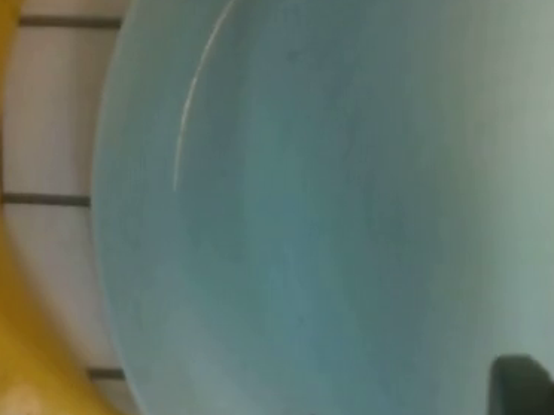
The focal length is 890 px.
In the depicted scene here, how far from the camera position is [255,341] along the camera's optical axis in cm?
20.5

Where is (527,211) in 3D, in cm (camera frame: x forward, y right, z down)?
(19.7, 5.6, 0.1)

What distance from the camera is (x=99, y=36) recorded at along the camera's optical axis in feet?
0.676

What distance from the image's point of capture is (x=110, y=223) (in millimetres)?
193

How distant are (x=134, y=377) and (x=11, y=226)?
4.5 centimetres

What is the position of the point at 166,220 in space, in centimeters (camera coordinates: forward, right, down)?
(20.0, -2.4, 0.3)

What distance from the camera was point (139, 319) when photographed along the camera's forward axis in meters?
0.195

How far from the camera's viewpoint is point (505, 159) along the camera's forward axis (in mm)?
197

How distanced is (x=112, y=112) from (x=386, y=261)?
0.068 meters

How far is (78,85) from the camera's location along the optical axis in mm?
208

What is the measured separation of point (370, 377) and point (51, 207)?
0.083 meters

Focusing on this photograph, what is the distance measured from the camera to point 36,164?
210 millimetres

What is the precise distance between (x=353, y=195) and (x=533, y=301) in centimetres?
4.7

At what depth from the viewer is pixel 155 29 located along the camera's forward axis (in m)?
0.189

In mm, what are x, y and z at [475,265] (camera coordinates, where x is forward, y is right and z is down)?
(199, 45, 13)

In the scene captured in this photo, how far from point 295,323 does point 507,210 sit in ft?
0.178

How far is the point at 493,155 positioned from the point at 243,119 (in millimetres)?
56

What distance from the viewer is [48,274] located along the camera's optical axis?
211mm
